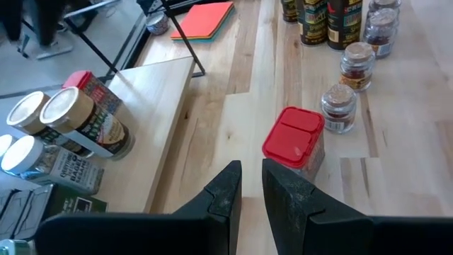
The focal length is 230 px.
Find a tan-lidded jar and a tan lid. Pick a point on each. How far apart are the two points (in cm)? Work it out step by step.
Tan-lidded jar: pixel (71, 114), depth ≈ 27.3 cm
Tan lid: pixel (359, 52), depth ≈ 29.0 cm
Gap across the image ≈ 36.4 cm
Depth gap = 29.0 − 27.3 = 1.7 cm
Total distance = √(gap across the image² + depth gap²) = √(36.4² + 1.7²) = 36.4 cm
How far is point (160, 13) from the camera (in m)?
0.62
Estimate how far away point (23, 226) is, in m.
0.23
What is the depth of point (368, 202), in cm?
25.0
